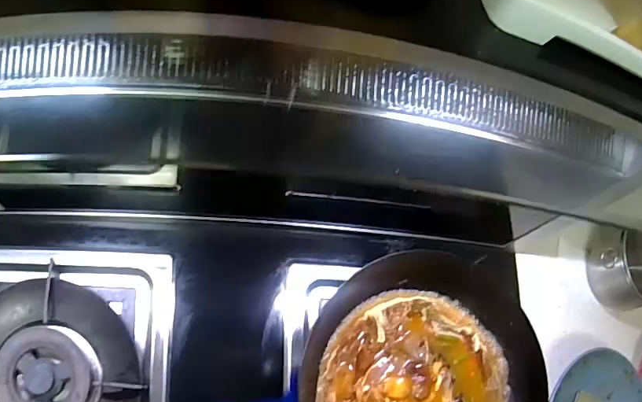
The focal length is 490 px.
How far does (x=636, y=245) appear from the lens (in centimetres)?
69.2

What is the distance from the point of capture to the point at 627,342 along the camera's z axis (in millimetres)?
755

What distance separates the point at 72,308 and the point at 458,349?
479mm

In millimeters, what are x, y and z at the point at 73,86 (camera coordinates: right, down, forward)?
(-191, -101, 347)

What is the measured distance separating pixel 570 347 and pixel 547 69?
0.61 meters

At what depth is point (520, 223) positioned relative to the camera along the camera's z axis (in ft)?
2.52

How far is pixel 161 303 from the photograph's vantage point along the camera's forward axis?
1.830 ft

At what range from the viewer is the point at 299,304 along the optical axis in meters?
0.61

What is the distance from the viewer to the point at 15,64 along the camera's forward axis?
33.3cm

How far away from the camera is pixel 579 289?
765 millimetres

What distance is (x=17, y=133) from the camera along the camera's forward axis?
60.1 cm

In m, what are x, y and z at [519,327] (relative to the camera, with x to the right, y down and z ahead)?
(0.256, 0.144, 0.562)

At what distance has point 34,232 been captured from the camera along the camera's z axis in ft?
1.98

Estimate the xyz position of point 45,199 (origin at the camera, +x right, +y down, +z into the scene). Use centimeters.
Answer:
(-37.4, -1.7, 59.1)
